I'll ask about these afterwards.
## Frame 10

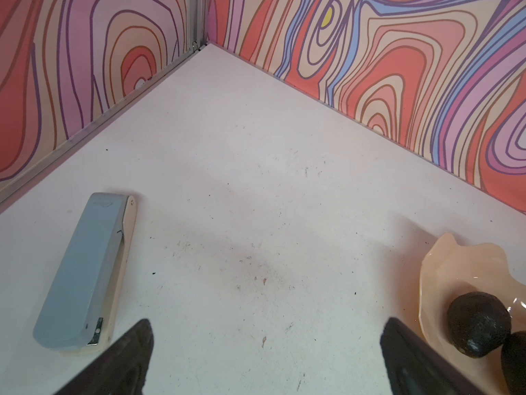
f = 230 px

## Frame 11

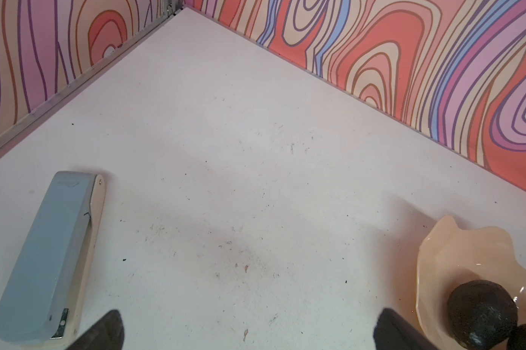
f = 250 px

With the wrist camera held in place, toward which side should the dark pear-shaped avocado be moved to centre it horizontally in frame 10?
Left
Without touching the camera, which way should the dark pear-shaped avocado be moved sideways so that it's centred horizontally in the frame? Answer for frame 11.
Left
